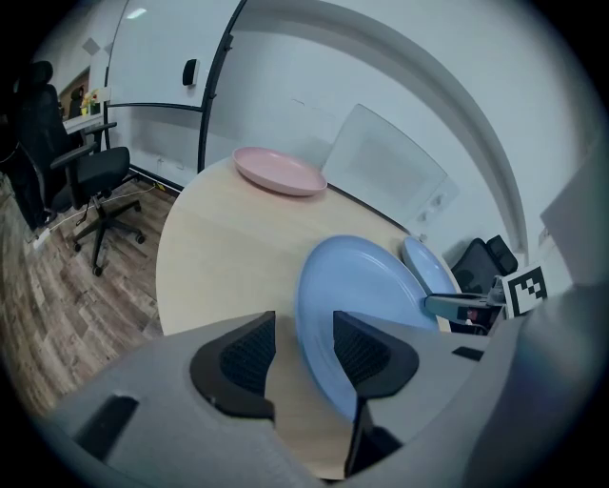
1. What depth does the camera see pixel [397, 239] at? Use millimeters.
399
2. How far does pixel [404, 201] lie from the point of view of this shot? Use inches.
16.1
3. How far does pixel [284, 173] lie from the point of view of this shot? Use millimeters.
371
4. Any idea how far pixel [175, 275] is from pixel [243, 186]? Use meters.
0.206
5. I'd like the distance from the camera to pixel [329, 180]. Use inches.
16.5
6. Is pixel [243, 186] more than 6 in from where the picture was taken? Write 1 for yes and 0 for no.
1
